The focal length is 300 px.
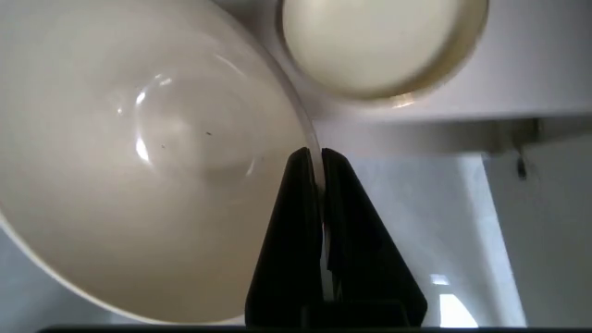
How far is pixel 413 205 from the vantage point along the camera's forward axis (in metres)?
0.64

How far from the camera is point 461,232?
61.0cm

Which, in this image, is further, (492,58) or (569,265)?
(569,265)

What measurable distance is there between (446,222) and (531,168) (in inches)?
10.18

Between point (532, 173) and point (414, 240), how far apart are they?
0.29 metres

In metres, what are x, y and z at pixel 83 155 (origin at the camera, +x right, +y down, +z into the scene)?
(-0.122, -0.006, 0.174)

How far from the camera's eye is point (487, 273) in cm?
59.2

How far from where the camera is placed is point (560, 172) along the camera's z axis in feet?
1.10

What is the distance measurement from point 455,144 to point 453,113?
31.9cm

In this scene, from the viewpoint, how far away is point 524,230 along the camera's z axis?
17.11 inches

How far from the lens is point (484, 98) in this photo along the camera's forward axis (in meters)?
0.24

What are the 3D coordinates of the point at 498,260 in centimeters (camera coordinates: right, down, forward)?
(40.0, 18.5, 59.0)

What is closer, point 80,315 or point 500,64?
point 500,64

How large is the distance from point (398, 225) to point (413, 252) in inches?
2.47

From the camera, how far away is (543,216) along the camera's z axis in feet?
1.26

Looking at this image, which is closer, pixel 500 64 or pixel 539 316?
pixel 500 64

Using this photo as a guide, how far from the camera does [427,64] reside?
9.75 inches
